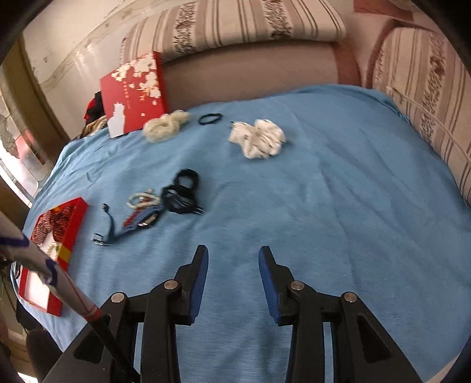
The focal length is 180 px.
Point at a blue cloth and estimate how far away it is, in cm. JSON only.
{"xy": [323, 191], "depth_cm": 21.7}
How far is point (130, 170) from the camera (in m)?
0.334
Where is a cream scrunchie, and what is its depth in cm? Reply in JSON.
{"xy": [165, 125], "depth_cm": 39.4}
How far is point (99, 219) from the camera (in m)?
0.276
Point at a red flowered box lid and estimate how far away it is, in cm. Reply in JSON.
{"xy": [132, 88], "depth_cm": 40.1}
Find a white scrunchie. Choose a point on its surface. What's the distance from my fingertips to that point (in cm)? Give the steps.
Where the fingertips would meet: at (234, 253), depth ≈ 12.9 cm
White scrunchie: at (259, 138), depth ≈ 27.2 cm
Forward = object depth − fingertip depth = 27.2 − 12.9 = 14.3 cm
Right of the fingertips ≈ 4.1 cm
Down from the fingertips ≈ -14.0 cm
Total distance = √(forward² + right² + down²) = √(14.3² + 4.1² + (-14.0)²) = 20.4 cm
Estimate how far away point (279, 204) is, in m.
0.224
